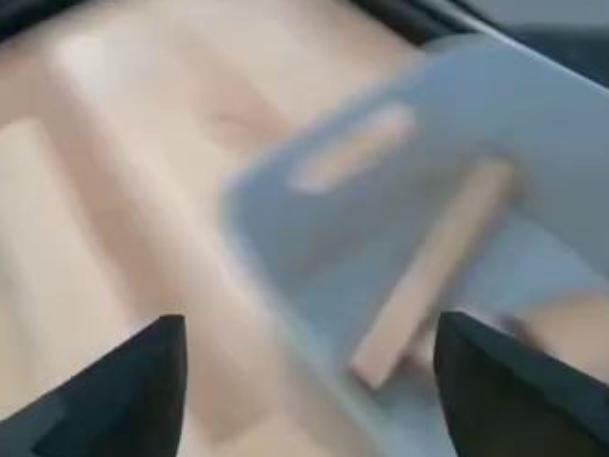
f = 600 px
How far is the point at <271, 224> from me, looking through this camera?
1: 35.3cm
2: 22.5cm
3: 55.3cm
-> 2: 22.5cm
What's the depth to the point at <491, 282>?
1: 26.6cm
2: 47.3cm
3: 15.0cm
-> 1: 26.6cm
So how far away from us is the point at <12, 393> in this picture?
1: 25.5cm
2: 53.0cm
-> 1: 25.5cm
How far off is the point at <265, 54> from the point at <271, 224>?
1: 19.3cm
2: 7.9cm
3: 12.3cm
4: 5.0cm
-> 1: 19.3cm
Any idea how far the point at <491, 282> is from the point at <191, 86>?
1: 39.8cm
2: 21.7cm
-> 2: 21.7cm
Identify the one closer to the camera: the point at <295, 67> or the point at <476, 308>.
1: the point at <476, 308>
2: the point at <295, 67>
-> 1: the point at <476, 308>
